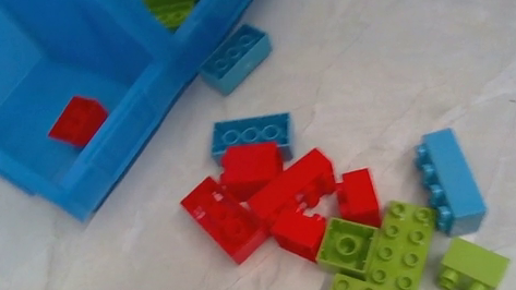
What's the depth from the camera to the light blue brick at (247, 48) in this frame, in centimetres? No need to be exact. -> 38 cm
